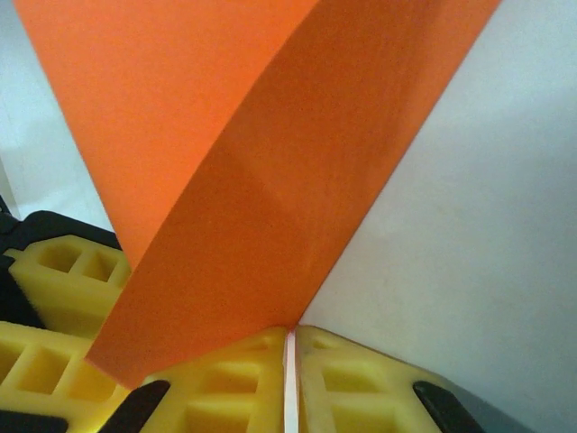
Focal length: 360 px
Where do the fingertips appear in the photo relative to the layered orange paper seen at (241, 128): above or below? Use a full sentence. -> In the photo, the fingertips are below the layered orange paper seen at (241, 128).
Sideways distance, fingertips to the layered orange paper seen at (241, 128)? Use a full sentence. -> Relative to the jaws, the side-to-side position of the layered orange paper seen at (241, 128) is 0.8 cm to the left.
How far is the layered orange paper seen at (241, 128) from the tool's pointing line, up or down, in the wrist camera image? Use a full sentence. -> Aligning the fingers with the layered orange paper seen at (241, 128), as seen in the wrist camera, takes a vertical move of 6.0 cm up.
